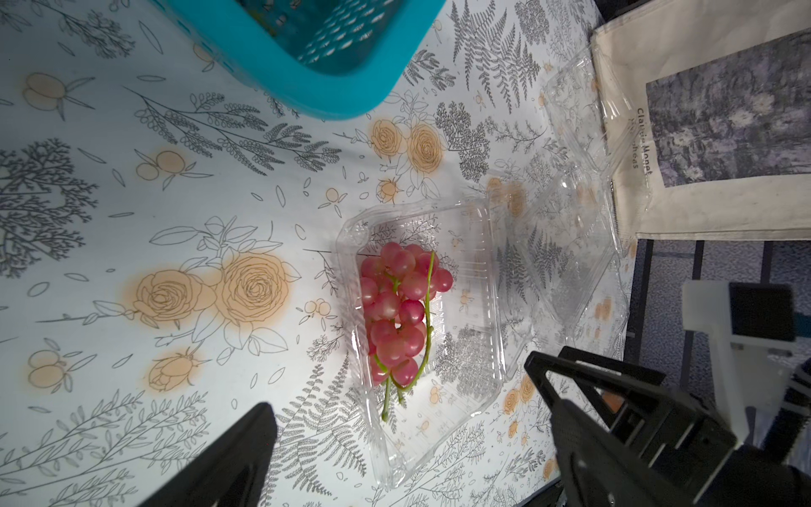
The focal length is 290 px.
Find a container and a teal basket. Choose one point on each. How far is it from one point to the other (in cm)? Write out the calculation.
Container: pixel (457, 386), depth ≈ 30.2 cm
Teal basket: pixel (350, 36), depth ≈ 13.1 cm
Offset across the image ≈ 23.9 cm
Depth offset = 30.2 - 13.1 = 17.1 cm
Distance = √(offset across the image² + depth offset²) = √(23.9² + 17.1²) = 29.4 cm
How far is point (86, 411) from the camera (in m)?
0.139
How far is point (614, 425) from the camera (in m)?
0.163
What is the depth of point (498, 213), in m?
0.327
